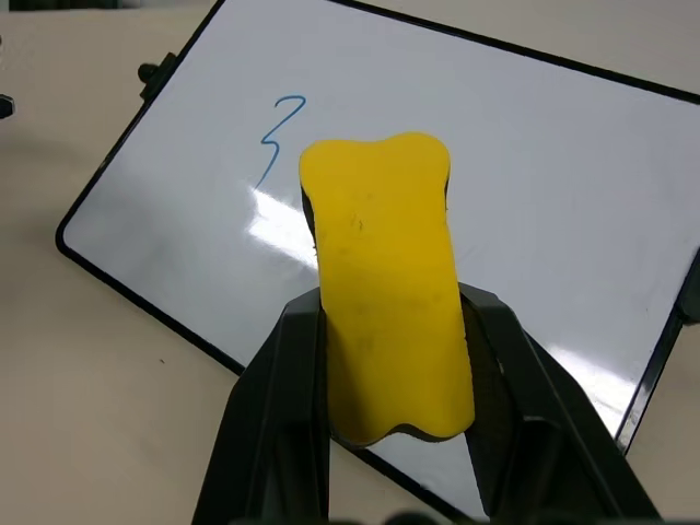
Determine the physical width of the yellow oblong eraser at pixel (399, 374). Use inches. 1.1
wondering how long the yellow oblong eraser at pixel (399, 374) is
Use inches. 2.4
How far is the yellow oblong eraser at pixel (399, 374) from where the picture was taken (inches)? 3.2
